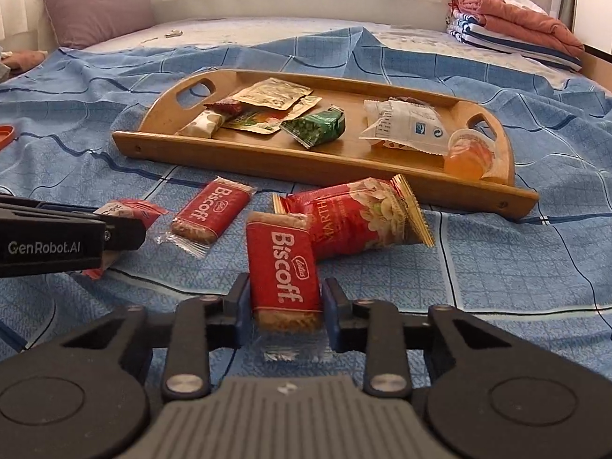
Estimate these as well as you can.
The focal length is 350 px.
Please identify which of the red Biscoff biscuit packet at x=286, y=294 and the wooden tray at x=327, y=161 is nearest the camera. the red Biscoff biscuit packet
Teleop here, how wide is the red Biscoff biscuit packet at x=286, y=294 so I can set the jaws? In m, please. about 0.026 meters
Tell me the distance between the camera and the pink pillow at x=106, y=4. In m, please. about 1.280 meters
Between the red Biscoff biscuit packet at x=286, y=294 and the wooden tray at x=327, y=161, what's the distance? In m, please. about 0.151 meters
